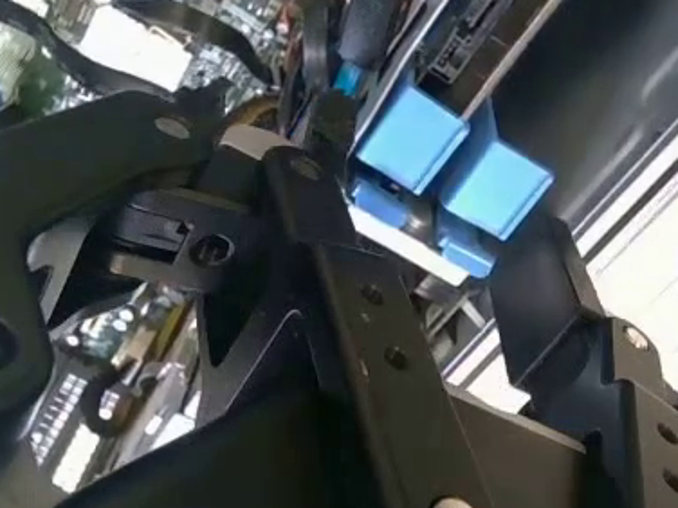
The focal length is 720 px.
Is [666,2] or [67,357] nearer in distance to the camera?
[666,2]

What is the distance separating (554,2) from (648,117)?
51 mm

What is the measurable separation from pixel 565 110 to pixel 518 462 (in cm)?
18.7

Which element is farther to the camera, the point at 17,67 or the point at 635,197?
the point at 17,67

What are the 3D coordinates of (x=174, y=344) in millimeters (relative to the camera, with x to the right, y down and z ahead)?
(-89, 50, 406)

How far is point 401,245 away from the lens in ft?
0.72

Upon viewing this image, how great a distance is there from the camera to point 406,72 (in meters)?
0.19

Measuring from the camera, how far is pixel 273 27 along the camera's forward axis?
0.32m

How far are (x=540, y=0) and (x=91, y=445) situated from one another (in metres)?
0.34

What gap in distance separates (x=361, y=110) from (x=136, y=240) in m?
0.12

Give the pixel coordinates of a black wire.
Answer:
[357, 11]

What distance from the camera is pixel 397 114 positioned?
7.63 inches

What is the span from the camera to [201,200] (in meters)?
0.11

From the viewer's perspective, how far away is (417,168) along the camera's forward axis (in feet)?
0.66

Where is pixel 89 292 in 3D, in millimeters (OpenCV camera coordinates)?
(-36, 5, 108)

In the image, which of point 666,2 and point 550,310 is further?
point 666,2

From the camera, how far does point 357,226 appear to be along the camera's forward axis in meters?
0.22

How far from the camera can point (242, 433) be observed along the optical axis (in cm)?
7.4
